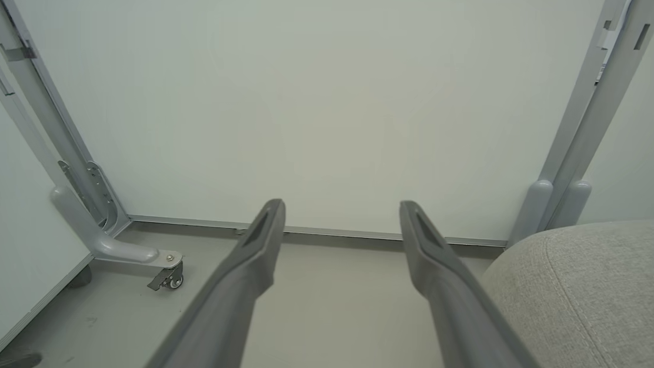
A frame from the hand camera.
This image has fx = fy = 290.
Compute the depth of the post at (567, 167) in camera coordinates. (Unit: centimetres) A rough figure will do. Reply in plain English.
Answer:
Its depth is about 49 cm.
What is the depth value of the point at (632, 325) (centimetres)? A rough figure will do. Reply in plain English.
Answer:
About 19 cm from the camera.
Which is closest to the camera between the point at (326, 5) and the point at (48, 330)? Reply in plain English.
Answer:
the point at (326, 5)
